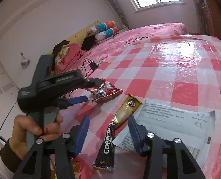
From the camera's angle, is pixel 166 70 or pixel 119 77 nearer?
pixel 166 70

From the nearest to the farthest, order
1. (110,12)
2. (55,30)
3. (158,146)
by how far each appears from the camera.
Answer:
1. (158,146)
2. (55,30)
3. (110,12)

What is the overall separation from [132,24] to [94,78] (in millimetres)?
3033

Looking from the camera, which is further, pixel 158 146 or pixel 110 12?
pixel 110 12

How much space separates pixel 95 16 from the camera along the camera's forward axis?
2131 millimetres

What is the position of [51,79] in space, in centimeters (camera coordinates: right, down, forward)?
(-9.2, -1.6, 12.7)

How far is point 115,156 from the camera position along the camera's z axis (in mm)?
123

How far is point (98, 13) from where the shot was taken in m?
2.129

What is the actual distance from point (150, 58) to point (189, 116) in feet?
0.806

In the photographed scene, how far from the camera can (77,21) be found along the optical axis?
191.6 cm

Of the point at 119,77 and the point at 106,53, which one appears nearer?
the point at 119,77

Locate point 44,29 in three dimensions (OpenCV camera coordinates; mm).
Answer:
(-1556, -1447, 1491)

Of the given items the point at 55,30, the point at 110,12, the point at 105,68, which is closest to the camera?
the point at 105,68

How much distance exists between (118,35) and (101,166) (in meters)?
1.998

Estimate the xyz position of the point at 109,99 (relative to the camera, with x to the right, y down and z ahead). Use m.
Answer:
(-0.003, 0.024, 0.239)

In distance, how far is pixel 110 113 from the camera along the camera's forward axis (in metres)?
0.201

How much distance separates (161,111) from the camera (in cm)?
12.1

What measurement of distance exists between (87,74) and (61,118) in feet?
2.208

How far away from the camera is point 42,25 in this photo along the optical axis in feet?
4.686

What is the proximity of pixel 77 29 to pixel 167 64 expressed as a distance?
2524 millimetres

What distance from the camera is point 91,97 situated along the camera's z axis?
11.29 inches

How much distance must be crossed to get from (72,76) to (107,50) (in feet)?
3.273

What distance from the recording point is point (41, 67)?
0.467 feet
